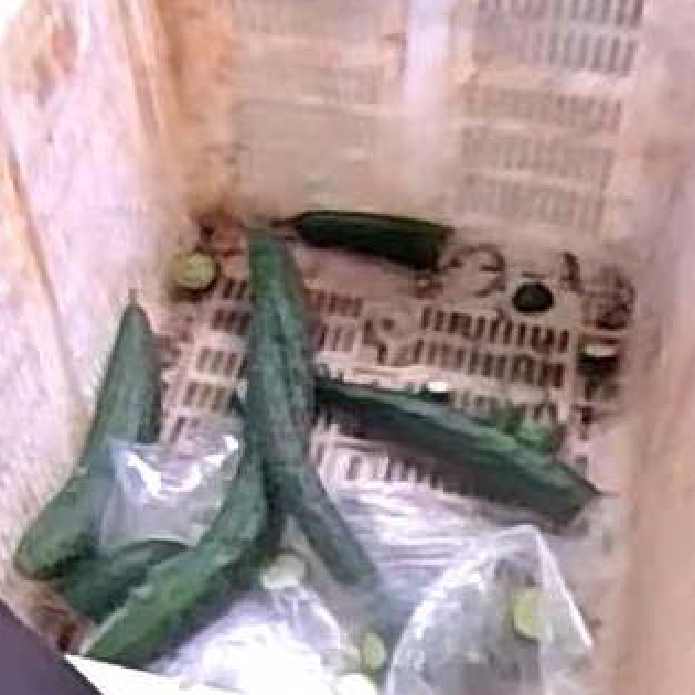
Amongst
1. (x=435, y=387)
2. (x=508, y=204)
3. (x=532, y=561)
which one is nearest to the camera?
(x=532, y=561)

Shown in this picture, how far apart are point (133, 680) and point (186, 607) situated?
1.259 ft

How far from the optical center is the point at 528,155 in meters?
1.103

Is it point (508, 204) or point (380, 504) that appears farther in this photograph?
point (508, 204)

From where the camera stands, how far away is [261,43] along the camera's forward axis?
1072 mm

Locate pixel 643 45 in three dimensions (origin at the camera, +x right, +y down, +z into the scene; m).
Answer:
(0.216, -0.222, 1.019)

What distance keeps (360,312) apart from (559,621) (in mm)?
333

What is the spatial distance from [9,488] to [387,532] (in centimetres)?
25.7

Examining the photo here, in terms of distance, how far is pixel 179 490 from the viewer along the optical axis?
940 mm

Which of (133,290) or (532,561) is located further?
(133,290)

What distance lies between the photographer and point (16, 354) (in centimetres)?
86.3

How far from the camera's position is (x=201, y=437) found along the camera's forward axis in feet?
3.219

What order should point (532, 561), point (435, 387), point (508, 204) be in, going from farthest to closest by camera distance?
point (508, 204), point (435, 387), point (532, 561)

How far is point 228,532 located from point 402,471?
0.138 m

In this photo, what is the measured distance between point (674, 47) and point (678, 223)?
0.464ft

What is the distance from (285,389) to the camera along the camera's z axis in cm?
96.0

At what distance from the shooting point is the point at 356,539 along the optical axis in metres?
0.928

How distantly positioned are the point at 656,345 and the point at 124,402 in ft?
1.326

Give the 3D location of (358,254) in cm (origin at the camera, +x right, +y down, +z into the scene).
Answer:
(0.9, -7.8, 114.2)

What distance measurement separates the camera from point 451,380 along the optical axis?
107.5 cm

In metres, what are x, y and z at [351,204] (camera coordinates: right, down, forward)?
(0.003, -0.123, 1.166)

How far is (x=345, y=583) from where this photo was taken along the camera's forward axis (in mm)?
907
